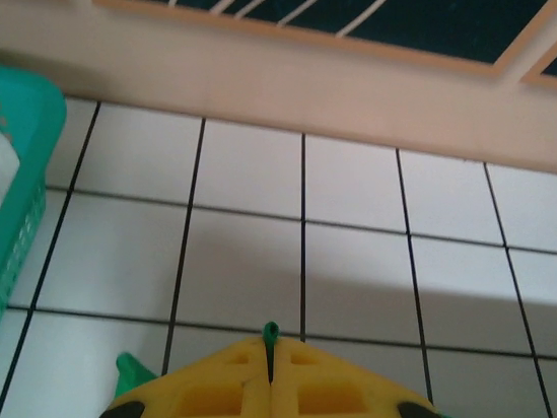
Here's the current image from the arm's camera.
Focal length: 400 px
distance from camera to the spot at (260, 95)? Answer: 36.6 centimeters
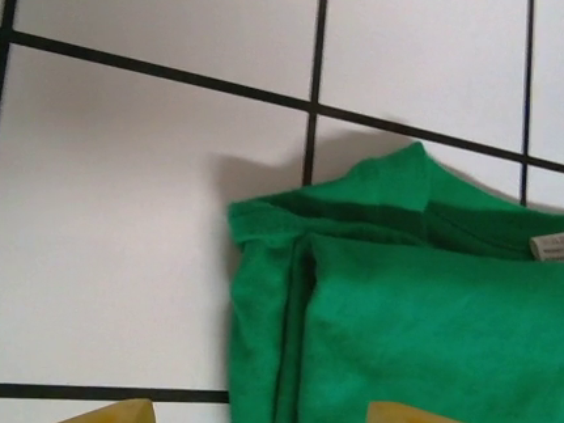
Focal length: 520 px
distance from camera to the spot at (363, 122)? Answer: 19.2 centimeters
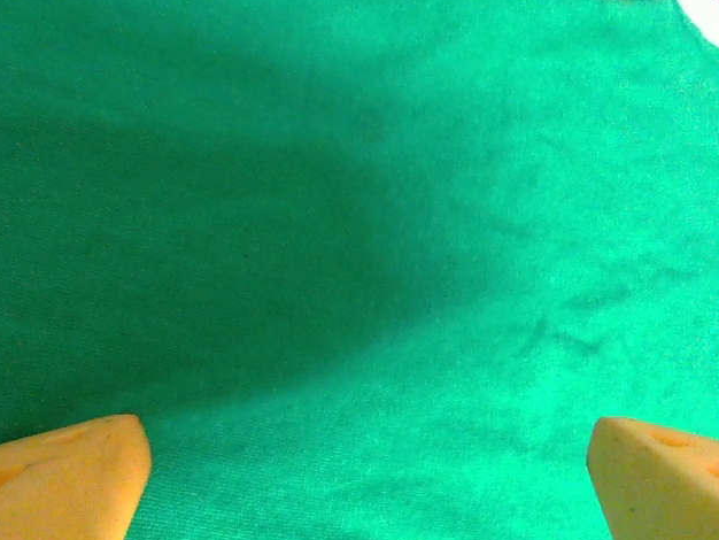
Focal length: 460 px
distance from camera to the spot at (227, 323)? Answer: 10.3 centimeters
